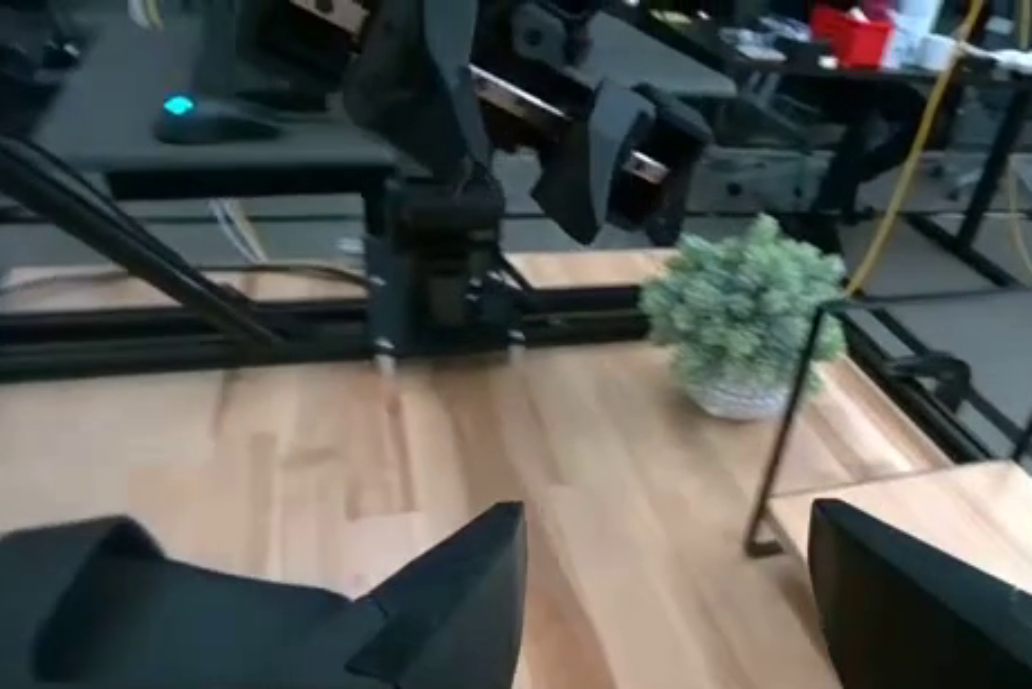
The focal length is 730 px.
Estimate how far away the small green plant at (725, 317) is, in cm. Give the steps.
Real span: about 13.2 cm
Edges: (690, 384), (775, 226)
Span in the image = sqrt((775 - 690)^2 + (384 - 226)^2) = 179 px
Depth = focal length * real span / span in the image = 730 * 13.2 / 179 = 53.8 cm
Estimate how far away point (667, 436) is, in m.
0.561
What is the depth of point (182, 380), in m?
0.553
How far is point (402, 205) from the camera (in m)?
0.537
